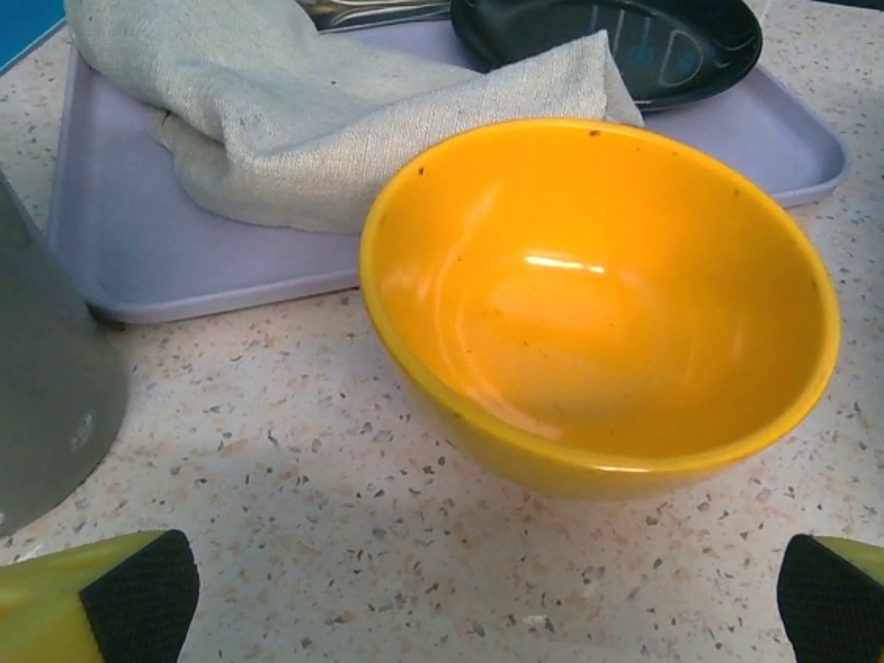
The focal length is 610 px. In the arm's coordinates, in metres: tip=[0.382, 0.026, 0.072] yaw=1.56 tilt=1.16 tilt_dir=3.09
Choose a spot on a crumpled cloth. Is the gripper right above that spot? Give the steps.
Crumpled cloth: pixel (292, 96)
Going straight down, the gripper lands at: (462, 659)
Offset right in the picture ~ -0.071 m
Offset up in the picture ~ 0.176 m
Picture right, in the arm's axes = (cos(yaw), sin(yaw)) = (cos(1.56), sin(1.56)) = (0.011, 1.000)
Picture up, in the arm's axes = (-sin(yaw), cos(yaw)) = (-1.000, 0.011)
Move = offset right * picture right + offset up * picture up = -0.071 * (0.011, 1.000) + 0.176 * (-1.000, 0.011) = (-0.177, -0.069) m
Goal = tip + move = (0.382, 0.026) + (-0.177, -0.069) = (0.205, -0.043) m
Length of the move = sqrt((-0.177)**2 + (-0.069)**2) = 0.190 m
Lined up (within 0.02 m)? 0.190 >= 0.02, so no
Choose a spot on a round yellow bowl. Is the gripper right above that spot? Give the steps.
Round yellow bowl: pixel (604, 298)
Going straight down, the gripper lands at: (462, 659)
Offset right in the picture ~ 0.040 m
Offset up in the picture ~ 0.100 m
Picture right, in the arm's axes = (cos(yaw), sin(yaw)) = (cos(1.56), sin(1.56)) = (0.011, 1.000)
Picture up, in the arm's axes = (-sin(yaw), cos(yaw)) = (-1.000, 0.011)
Move = offset right * picture right + offset up * picture up = 0.040 * (0.011, 1.000) + 0.100 * (-1.000, 0.011) = (-0.100, 0.041) m
Goal = tip + move = (0.382, 0.026) + (-0.100, 0.041) = (0.282, 0.067) m
Length of the move = sqrt((-0.100)**2 + 0.041**2) = 0.108 m
Lined up (within 0.02 m)? 0.108 >= 0.02, so no
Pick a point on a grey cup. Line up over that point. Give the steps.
Grey cup: pixel (24, 376)
Going straight down, the gripper lands at: (462, 659)
Offset right in the picture ~ -0.099 m
Offset up in the picture ~ 0.043 m
Picture right, in the arm's axes = (cos(yaw), sin(yaw)) = (cos(1.56), sin(1.56)) = (0.011, 1.000)
Picture up, in the arm's axes = (-sin(yaw), cos(yaw)) = (-1.000, 0.011)
Move = offset right * picture right + offset up * picture up = -0.099 * (0.011, 1.000) + 0.043 * (-1.000, 0.011) = (-0.044, -0.099) m
Goal = tip + move = (0.382, 0.026) + (-0.044, -0.099) = (0.338, -0.073) m
Length of the move = sqrt((-0.044)**2 + (-0.099)**2) = 0.108 m
Lined up before moving (within 0.02 m)? 0.108 >= 0.02, so no
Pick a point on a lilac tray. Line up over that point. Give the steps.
Lilac tray: pixel (760, 143)
Going straight down, the gripper lands at: (462, 659)
Offset right in the picture ~ 0.126 m
Offset up in the picture ~ 0.211 m
Picture right, in the arm's axes = (cos(yaw), sin(yaw)) = (cos(1.56), sin(1.56)) = (0.011, 1.000)
Picture up, in the arm's axes = (-sin(yaw), cos(yaw)) = (-1.000, 0.011)
Move = offset right * picture right + offset up * picture up = 0.126 * (0.011, 1.000) + 0.211 * (-1.000, 0.011) = (-0.210, 0.128) m
Goal = tip + move = (0.382, 0.026) + (-0.210, 0.128) = (0.172, 0.154) m
Length of the move = sqrt((-0.210)**2 + 0.128**2) = 0.246 m
Lined up before moving (within 0.02 m)? 0.246 >= 0.02, so no
